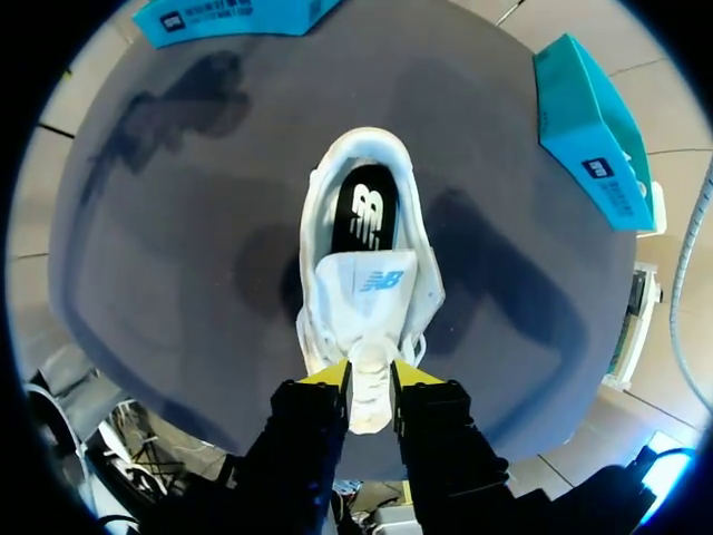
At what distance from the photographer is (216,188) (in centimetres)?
20.8

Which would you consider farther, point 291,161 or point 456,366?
point 456,366

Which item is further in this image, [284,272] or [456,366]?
[456,366]

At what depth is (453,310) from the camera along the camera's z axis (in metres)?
0.275

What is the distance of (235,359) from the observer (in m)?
0.233

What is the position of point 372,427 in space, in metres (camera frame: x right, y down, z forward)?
(0.000, 0.150, 0.195)

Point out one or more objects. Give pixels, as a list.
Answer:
- black insole [365,215]

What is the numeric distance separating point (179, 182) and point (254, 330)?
8.07 inches

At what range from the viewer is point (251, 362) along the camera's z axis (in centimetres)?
23.7

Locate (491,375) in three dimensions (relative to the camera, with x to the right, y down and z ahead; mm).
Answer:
(183, 154, 303)

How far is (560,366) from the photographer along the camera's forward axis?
13.60 inches

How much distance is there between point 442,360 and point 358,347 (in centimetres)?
17.8

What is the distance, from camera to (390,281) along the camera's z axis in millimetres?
146

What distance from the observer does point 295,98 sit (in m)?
0.210

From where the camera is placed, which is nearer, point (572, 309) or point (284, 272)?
point (284, 272)

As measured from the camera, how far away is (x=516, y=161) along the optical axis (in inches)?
10.65

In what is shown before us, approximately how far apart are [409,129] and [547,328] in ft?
1.249

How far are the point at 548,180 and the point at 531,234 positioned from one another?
0.113m
